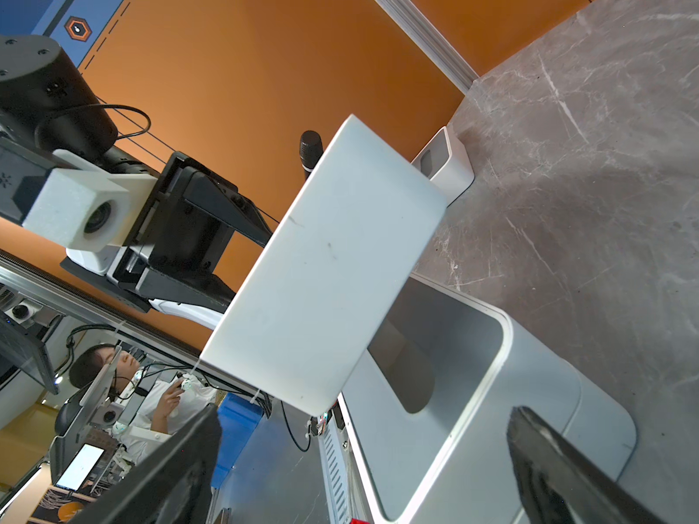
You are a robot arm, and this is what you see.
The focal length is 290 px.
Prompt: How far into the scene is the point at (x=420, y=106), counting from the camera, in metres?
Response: Approx. 0.827 metres.

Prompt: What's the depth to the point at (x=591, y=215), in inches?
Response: Approx. 10.8 inches.

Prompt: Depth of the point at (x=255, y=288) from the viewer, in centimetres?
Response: Approx. 12.2 centimetres.

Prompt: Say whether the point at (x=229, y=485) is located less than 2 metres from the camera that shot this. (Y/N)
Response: Y.

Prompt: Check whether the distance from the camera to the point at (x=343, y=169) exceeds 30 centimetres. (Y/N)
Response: N.

